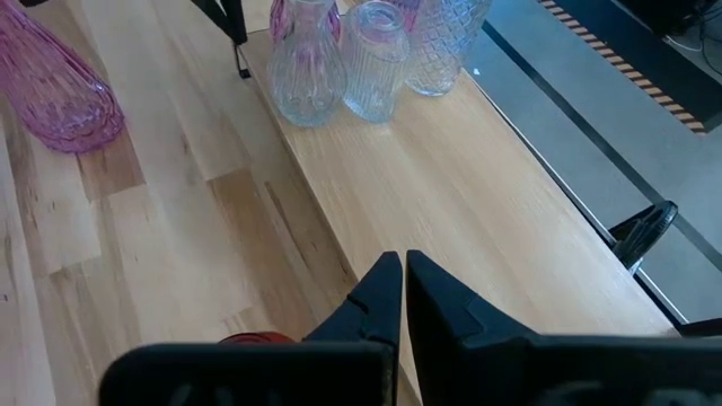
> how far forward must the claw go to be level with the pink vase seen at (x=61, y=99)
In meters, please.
The pink vase seen at (x=61, y=99) is 0.195 m ahead.
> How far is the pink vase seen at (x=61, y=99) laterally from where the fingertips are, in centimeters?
I'd say 24.9 cm left.
